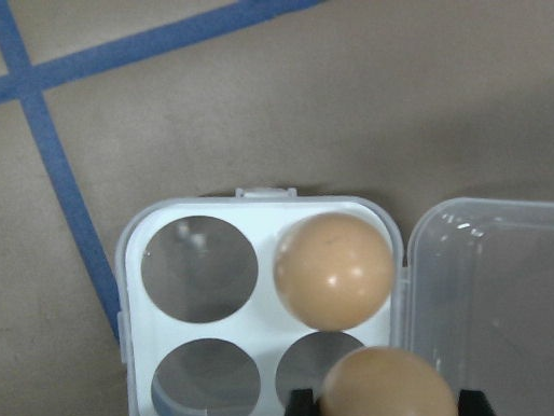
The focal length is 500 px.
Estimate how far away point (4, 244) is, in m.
0.217
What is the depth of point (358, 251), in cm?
16.6
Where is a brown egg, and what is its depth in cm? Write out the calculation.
Position in the image: (332, 263)
Opposite edges: (274, 272), (393, 272)
Apparent size = 393 - 274 = 119 px
Physical size: about 4.1 cm
Distance = focal length * physical size / apparent size = 500 * 4.1 / 119 = 17.2 cm
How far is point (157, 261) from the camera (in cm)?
20.1
